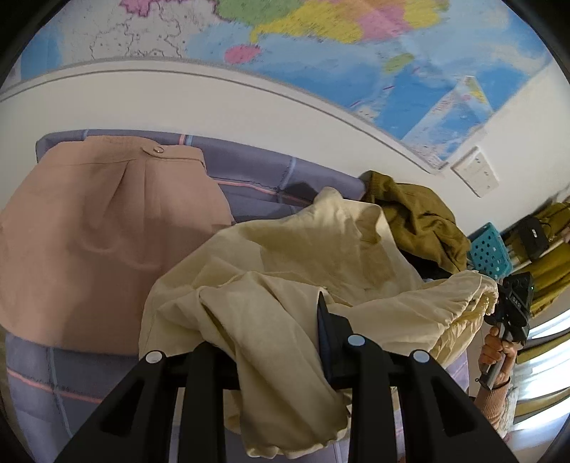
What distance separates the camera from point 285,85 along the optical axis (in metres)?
0.213

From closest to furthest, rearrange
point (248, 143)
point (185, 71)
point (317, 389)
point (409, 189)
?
1. point (317, 389)
2. point (185, 71)
3. point (248, 143)
4. point (409, 189)

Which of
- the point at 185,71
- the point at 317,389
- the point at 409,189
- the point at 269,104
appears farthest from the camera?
the point at 409,189

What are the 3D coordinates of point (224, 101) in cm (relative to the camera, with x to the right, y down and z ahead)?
(-7.4, -17.5, 22.1)

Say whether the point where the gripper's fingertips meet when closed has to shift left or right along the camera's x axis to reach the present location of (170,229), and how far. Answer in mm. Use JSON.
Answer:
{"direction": "left", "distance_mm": 105}

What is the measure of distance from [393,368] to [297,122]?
0.951ft

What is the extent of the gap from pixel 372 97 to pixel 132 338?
38.4 cm

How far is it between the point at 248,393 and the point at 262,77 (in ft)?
0.924

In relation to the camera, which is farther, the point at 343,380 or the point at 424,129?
the point at 424,129

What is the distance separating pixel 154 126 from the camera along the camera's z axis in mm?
224

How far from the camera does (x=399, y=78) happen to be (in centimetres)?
19.6

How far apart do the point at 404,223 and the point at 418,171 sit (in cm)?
11.9

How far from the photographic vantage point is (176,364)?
0.069 metres

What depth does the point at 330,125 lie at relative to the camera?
0.270 m

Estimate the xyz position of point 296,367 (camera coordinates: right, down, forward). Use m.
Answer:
(0.004, 0.043, 0.068)

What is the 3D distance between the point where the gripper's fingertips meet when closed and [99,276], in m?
0.167

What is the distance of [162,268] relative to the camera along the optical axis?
0.170 metres

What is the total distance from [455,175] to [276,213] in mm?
415

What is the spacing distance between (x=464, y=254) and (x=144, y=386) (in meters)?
0.579

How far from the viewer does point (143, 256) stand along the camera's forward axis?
0.167 meters

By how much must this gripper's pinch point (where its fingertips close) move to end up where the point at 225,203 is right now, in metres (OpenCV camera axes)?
(-0.062, -0.077, 0.092)

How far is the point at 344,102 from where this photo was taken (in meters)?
0.237

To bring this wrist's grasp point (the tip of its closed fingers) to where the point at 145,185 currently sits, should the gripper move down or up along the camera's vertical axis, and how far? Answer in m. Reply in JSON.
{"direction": "up", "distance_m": 0.097}

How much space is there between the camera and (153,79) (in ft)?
0.549

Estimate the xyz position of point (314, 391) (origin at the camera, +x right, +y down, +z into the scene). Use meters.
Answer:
(0.010, 0.051, 0.063)

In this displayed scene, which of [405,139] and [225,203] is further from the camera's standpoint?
[405,139]

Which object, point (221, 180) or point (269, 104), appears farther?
point (221, 180)
